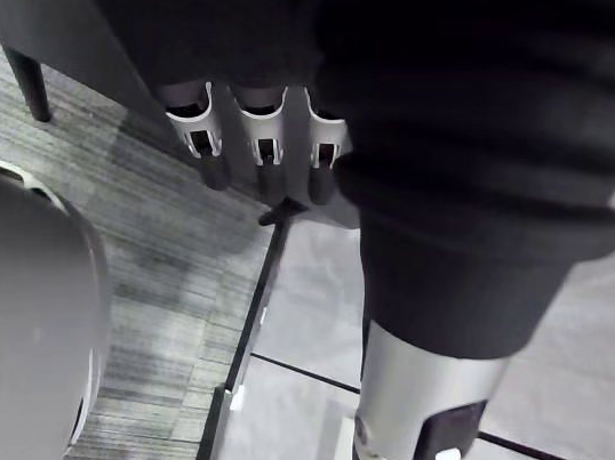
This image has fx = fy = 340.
Estimate, in the real 3D scene, the distance from the surface at (46, 381) to the surface at (135, 32). Reply in plain English. A straight line from the surface at (46, 381) to the surface at (135, 32) would be 12.5 centimetres long.
In terms of depth, which comes first from the camera: the surface at (58, 170) or the surface at (392, 352)? Reply in plain English. Of the surface at (58, 170) and the surface at (392, 352), nearest the camera position is the surface at (392, 352).
The surface at (392, 352) from the surface at (58, 170), distance? Reply in plain English. The segment joining the surface at (392, 352) and the surface at (58, 170) has a length of 64.1 centimetres.
Say the depth of the surface at (465, 380). Reply in plain English. The surface at (465, 380) lies at roughly 6.1 centimetres from the camera.
Measure how far the surface at (100, 107) and the surface at (465, 380) are from each other. Reply in plain English. The distance from the surface at (100, 107) to the surface at (465, 380) is 68.7 centimetres.
How far is the surface at (7, 156) from where the picture was taken? Reply in plain English. The scene depth at the surface at (7, 156) is 53.8 centimetres.
